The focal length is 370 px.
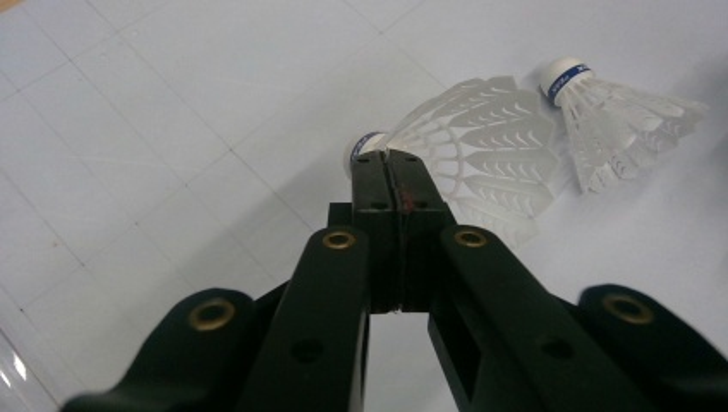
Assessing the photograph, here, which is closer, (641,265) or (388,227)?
(388,227)

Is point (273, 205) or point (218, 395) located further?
point (273, 205)

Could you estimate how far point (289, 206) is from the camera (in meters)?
0.25

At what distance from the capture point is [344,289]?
0.220ft

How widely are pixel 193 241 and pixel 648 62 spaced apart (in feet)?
1.30

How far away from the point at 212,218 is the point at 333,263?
0.17 meters

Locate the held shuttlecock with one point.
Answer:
[481, 150]

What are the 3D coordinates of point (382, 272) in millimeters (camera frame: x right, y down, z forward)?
(4, 16, 92)

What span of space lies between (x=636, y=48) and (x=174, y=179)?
391 millimetres

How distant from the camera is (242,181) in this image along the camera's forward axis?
0.24 metres

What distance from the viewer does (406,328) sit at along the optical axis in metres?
0.24

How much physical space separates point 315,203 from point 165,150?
99 millimetres

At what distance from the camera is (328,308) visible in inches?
2.45

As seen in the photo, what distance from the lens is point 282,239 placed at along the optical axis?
233mm

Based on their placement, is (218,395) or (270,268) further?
(270,268)

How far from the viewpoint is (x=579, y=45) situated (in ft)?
1.08

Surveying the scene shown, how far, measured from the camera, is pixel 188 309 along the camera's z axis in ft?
0.20

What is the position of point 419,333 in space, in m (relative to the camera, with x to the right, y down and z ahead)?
(0.036, 0.082, 0.238)
